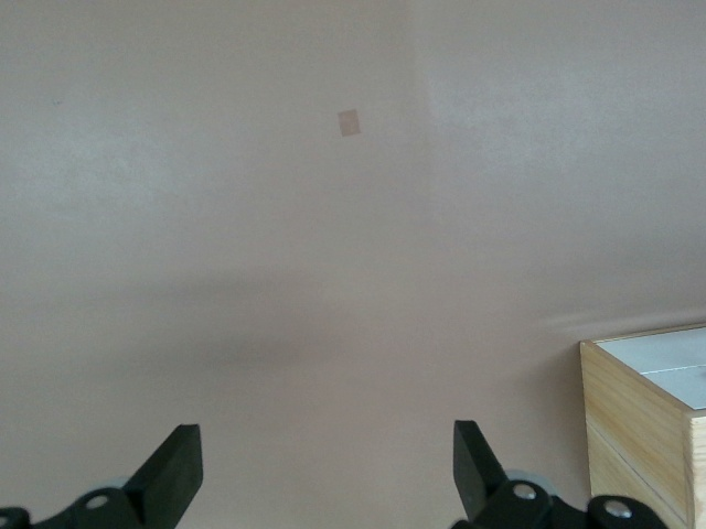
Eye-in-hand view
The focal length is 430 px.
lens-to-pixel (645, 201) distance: 537 mm
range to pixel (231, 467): 616 mm
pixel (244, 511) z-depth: 628 mm
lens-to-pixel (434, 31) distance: 511 mm
